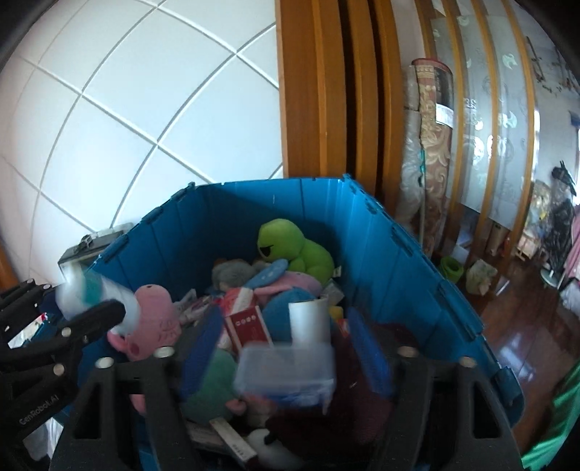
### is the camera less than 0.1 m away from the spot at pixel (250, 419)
No.

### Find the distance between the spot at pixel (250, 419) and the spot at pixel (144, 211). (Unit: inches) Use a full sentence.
From the spot at pixel (250, 419) to the spot at pixel (144, 211) it is 29.7 in.

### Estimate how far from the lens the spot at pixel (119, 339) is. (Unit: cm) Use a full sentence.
The spot at pixel (119, 339) lies at roughly 19.0 cm from the camera.

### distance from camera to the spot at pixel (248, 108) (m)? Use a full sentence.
Relative to the camera, the spot at pixel (248, 108) sits at a depth of 0.651 m.

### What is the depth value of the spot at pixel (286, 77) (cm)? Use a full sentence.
The camera is separated from the spot at pixel (286, 77) by 54.2 cm.

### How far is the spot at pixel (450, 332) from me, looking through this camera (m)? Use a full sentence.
In camera coordinates, the spot at pixel (450, 332) has a depth of 0.132 m.

